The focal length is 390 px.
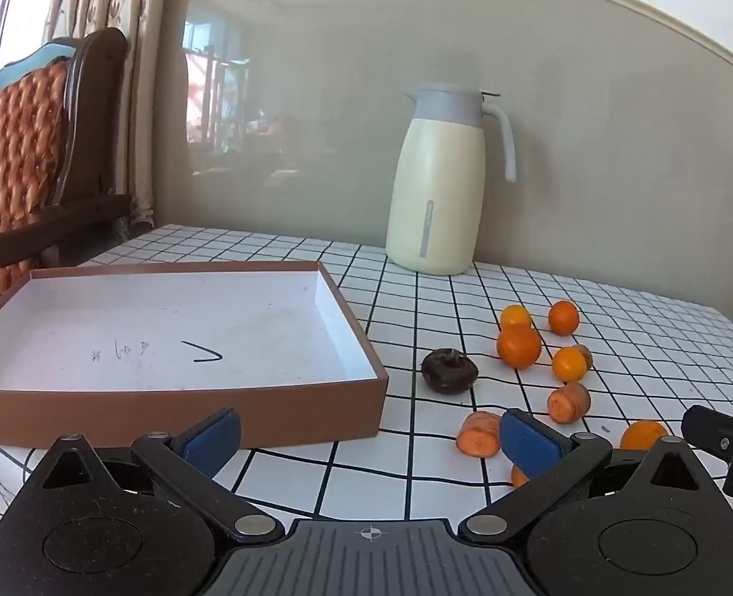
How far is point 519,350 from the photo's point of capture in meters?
0.32

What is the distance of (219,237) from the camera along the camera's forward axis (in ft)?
2.03

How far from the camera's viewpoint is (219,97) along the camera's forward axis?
0.61 metres

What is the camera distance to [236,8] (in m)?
0.55

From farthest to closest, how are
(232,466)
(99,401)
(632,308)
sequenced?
(632,308) > (232,466) > (99,401)

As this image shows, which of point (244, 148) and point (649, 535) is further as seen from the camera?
point (244, 148)

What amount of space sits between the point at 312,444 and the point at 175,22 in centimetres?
78.9

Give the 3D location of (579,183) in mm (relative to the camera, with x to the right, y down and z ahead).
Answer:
(363, -199, 587)

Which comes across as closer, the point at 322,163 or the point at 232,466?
the point at 232,466

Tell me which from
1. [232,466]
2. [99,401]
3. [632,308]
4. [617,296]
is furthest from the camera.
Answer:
[617,296]

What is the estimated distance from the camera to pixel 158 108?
2.063 ft

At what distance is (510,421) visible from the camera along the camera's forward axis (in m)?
0.13

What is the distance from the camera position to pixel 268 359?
30.6cm

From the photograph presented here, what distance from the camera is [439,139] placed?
0.48 meters

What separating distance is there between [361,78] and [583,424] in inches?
23.03

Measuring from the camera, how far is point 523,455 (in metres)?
0.11

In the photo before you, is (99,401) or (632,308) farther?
(632,308)

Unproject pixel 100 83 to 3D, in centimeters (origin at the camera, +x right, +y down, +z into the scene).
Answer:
(-47.4, -39.0, 50.7)

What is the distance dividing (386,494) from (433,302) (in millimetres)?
288

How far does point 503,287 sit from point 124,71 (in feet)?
2.53

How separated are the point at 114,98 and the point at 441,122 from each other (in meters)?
0.59

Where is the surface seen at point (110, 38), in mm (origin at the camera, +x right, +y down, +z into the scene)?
(-461, -475, 481)

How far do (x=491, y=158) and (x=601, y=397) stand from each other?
43.1 centimetres
